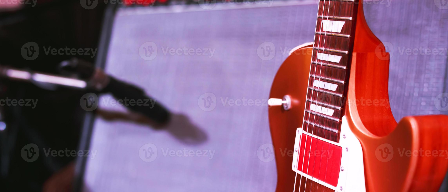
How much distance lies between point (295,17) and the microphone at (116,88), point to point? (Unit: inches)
about 10.8 in
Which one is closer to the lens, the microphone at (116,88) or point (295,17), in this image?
point (295,17)
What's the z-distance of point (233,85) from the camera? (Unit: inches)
about 19.3 in
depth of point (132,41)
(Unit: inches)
about 23.5 in
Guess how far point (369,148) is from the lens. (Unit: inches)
about 11.0 in
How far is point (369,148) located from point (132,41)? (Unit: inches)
about 17.4 in
